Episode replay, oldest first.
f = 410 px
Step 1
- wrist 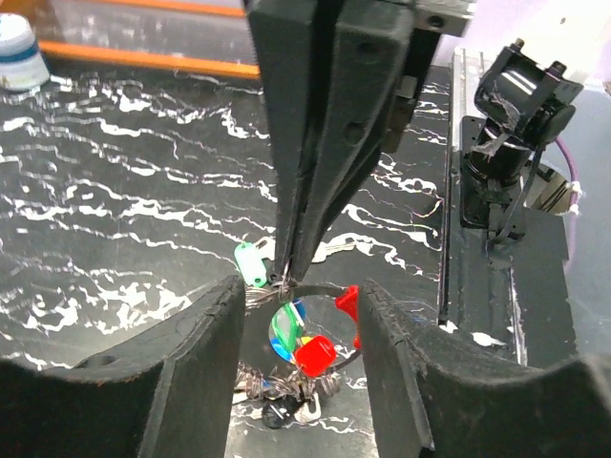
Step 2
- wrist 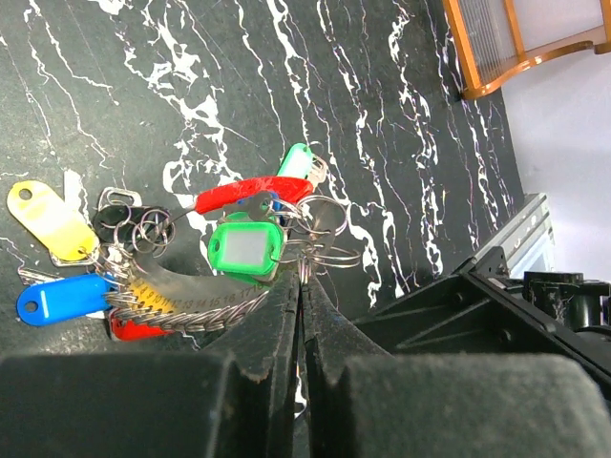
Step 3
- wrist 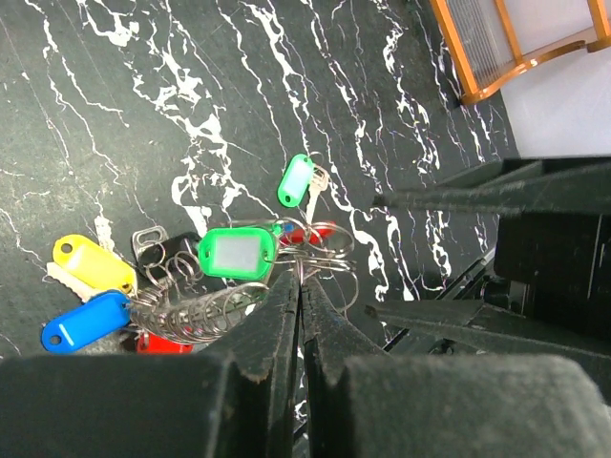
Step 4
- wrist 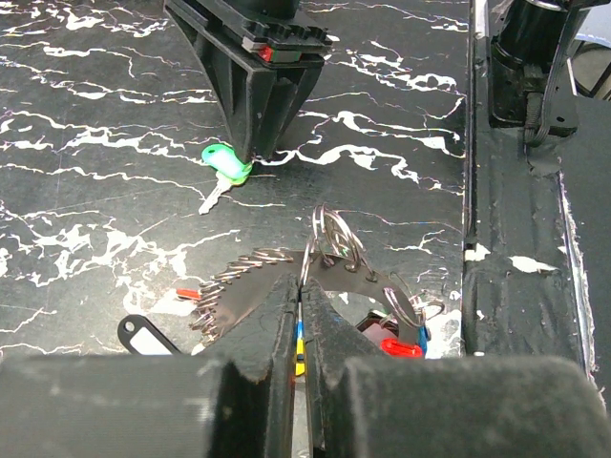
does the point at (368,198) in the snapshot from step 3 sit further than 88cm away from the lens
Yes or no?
No
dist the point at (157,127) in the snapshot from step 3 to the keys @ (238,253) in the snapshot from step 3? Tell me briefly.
They're about 15.3cm apart.
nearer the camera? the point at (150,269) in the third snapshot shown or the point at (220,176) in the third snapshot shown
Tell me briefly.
The point at (150,269) in the third snapshot shown is nearer.
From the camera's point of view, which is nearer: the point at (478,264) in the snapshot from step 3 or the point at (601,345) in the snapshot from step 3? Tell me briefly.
Looks like the point at (601,345) in the snapshot from step 3.
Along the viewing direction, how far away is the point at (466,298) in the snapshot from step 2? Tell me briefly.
19.3cm, roughly.
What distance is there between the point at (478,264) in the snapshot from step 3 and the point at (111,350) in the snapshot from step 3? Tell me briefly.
The distance is about 43.8cm.
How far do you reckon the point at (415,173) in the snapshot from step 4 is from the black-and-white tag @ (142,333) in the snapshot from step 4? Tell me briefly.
I get 22.6cm.
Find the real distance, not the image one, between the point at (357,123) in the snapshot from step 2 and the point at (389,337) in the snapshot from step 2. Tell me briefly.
Close to 25.5cm.
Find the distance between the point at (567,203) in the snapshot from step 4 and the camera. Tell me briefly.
Its depth is about 30.0cm.
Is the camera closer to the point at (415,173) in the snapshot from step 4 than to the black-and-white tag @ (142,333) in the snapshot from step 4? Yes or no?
No
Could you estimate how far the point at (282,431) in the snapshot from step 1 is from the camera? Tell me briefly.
That's 30.8cm.
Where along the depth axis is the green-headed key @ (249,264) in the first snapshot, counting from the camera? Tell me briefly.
Approximately 39.3cm.
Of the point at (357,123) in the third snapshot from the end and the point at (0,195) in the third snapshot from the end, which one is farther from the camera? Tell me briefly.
My answer is the point at (357,123) in the third snapshot from the end.
